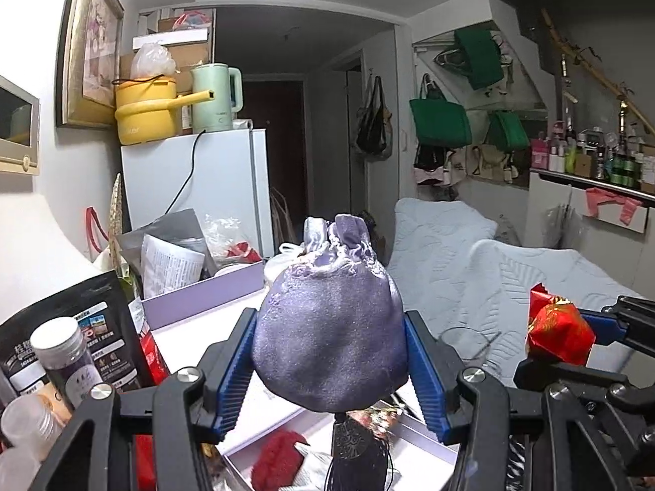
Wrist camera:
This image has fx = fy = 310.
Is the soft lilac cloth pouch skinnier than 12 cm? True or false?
True
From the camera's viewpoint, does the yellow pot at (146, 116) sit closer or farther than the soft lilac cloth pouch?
Farther
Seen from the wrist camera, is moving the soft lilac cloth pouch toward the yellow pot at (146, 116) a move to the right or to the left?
Left
